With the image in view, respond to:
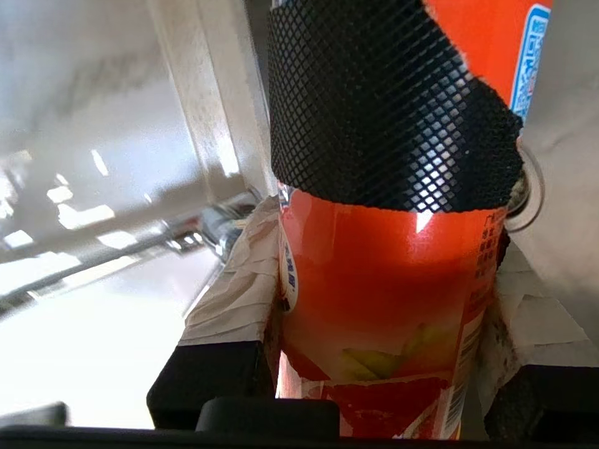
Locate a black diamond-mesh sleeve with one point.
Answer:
[384,106]

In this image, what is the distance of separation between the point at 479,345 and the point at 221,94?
1.349 ft

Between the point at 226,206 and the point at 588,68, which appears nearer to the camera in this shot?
the point at 588,68

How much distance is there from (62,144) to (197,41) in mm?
168

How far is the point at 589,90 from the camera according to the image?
29.5 cm

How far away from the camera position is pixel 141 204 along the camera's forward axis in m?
0.46

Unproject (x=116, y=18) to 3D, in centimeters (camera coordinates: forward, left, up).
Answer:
(39.8, 17.2, 19.5)

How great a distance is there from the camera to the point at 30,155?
0.41m

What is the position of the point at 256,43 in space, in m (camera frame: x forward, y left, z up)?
(0.372, 0.039, 0.164)

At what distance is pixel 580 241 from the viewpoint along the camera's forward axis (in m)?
0.34

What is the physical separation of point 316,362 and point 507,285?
0.05 m

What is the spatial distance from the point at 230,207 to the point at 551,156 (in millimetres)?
320

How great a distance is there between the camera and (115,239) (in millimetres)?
454

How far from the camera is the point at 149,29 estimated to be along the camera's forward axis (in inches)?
16.16

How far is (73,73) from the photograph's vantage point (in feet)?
1.32

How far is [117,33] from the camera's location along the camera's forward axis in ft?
1.32

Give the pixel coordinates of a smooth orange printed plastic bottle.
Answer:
(384, 299)

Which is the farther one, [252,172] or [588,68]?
[252,172]

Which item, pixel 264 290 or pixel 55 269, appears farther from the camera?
pixel 55 269
